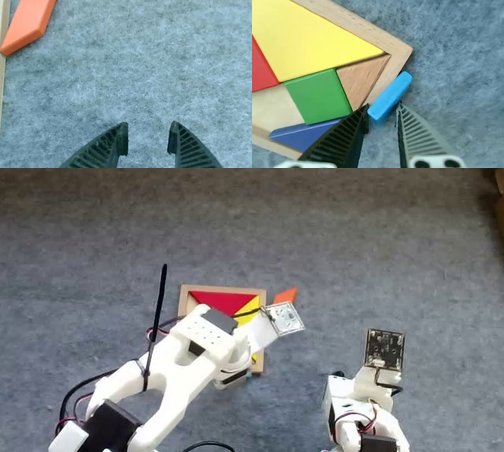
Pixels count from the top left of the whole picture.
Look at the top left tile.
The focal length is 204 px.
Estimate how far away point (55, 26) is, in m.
0.172
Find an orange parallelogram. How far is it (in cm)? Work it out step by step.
Position in the image: (32, 17)
Opposite edges: (15, 12), (47, 24)
Size in the image = √((47 - 15)² + (24 - 12)²) = 34 px
Actual size ≈ 2.7 cm
Depth = focal length · actual size / size in the image = 204 · 2.7 / 34 = 16.2 cm
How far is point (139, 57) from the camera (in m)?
0.161
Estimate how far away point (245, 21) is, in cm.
16.4
